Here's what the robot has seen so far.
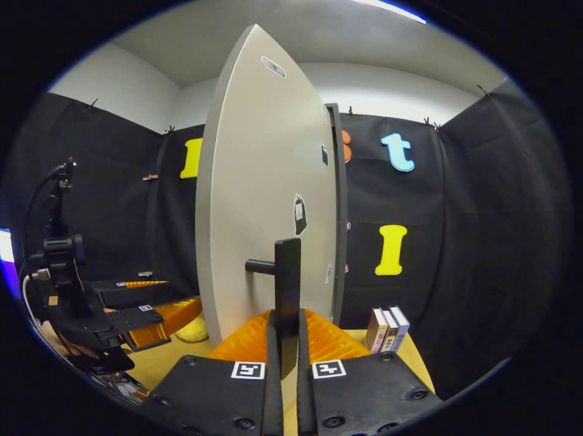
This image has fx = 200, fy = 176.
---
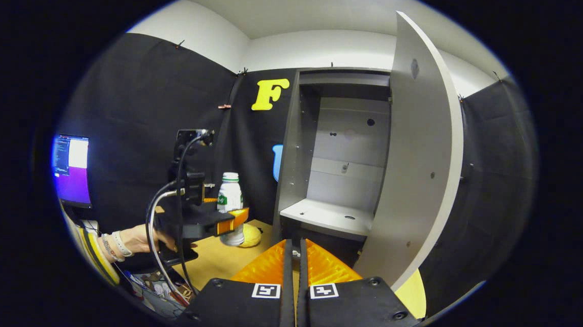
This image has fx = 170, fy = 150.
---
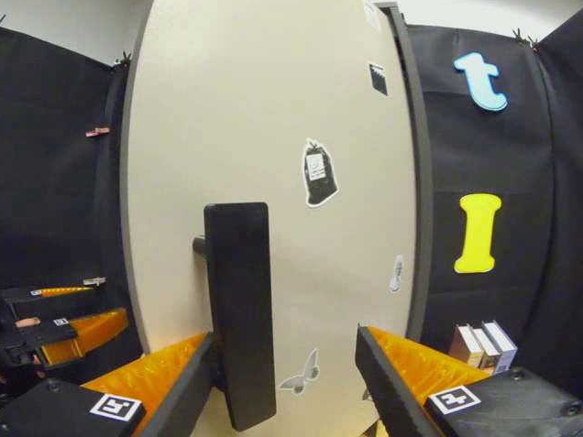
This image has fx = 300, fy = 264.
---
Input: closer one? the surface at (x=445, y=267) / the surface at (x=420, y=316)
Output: The surface at (x=420, y=316).
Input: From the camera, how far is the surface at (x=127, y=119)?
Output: Approximately 4 inches.
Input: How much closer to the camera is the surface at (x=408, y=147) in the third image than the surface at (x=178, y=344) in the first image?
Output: 8 inches.
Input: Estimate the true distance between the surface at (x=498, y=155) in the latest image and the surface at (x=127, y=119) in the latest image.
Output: Approximately 40 inches.
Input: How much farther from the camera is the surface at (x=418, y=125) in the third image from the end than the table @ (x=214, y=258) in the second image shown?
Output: 12 inches.
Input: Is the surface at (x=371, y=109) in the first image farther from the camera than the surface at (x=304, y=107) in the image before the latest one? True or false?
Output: True.
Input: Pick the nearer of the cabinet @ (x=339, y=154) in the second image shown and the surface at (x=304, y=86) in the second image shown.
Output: The surface at (x=304, y=86) in the second image shown.
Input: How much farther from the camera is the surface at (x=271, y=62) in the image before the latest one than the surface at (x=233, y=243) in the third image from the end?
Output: 40 inches.
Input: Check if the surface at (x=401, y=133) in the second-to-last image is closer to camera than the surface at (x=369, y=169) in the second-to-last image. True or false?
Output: True.
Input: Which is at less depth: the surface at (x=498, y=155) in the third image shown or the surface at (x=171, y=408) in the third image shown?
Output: The surface at (x=171, y=408) in the third image shown.
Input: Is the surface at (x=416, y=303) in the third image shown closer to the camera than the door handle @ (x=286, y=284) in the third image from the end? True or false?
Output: False.
